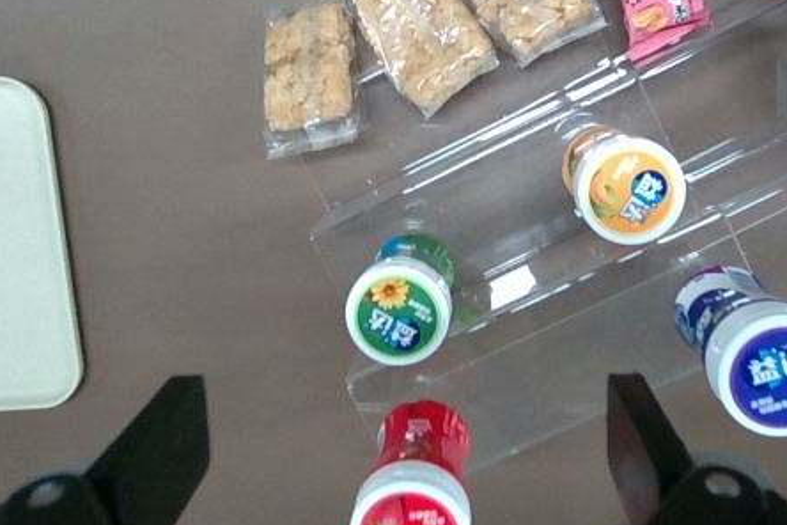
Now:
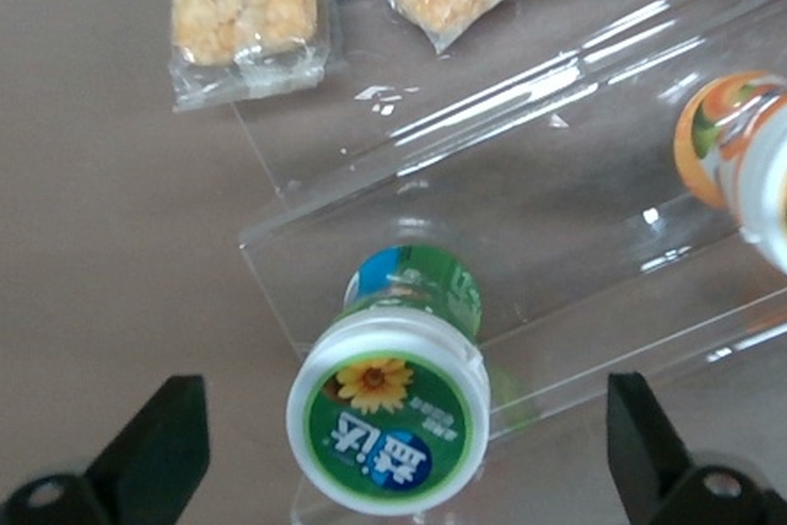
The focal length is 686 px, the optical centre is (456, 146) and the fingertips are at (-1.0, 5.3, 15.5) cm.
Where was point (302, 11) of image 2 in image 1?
[343, 96]
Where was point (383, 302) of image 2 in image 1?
[394, 255]
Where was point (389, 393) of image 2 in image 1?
[397, 298]
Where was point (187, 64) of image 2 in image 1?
[273, 130]
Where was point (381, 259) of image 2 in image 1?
[394, 241]
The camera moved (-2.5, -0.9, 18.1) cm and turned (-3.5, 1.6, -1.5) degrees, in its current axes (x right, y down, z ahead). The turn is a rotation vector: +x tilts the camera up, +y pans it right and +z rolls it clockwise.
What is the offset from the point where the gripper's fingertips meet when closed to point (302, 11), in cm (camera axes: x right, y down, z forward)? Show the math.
In image 1: (343, 96)
Lens distortion: small
With the camera's turn undone = (343, 96) rotated by (3.5, -1.6, 1.5) degrees = (324, 50)
Parallax in y = 50 - 11 = 39 px
Pixels from centre = 50 - 146 = -96 px
Depth = (focal length * move down - pixels from centre * move ahead) / parallax = (686 * (-0.9) - (-96) * 18.1) / 39 = (-617.4 - (-1737.6)) / 39 = 1120.2 / 39 = 28.7 cm
Right of the camera = (x - centre x) * depth / focal length = (302 - 456) * 28.7 / 686 = -6.4 cm
Down from the camera = (y - centre y) * depth / focal length = (11 - 146) * 28.7 / 686 = -5.6 cm
From the fingertips = (right, down, depth) - fingertips = (-6.4, -5.6, 28.7) - (-1.0, 5.3, 15.5) = (-5.4, -10.9, 13.2) cm
Would the fingertips close on that exact spot? no
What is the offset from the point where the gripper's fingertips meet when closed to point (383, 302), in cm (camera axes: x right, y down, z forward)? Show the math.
In image 1: (394, 255)
Lens distortion: small
With the camera's turn undone = (394, 255) rotated by (3.5, -1.6, 1.5) degrees = (373, 211)
Parallax in y = 211 - 302 = -91 px
Pixels from centre = 211 - 146 = 65 px
Depth = (focal length * move down - pixels from centre * move ahead) / parallax = (686 * (-0.9) - 65 * 18.1) / (-91) = (-617.4 - 1176.5) / (-91) = -1793.9 / (-91) = 19.7 cm
Right of the camera = (x - centre x) * depth / focal length = (383 - 456) * 19.7 / 686 = -2.1 cm
Down from the camera = (y - centre y) * depth / focal length = (302 - 146) * 19.7 / 686 = 4.5 cm
From the fingertips = (right, down, depth) - fingertips = (-2.1, 4.5, 19.7) - (-1.0, 5.3, 15.5) = (-1.1, -0.8, 4.2) cm
Would the fingertips close on that exact spot? no
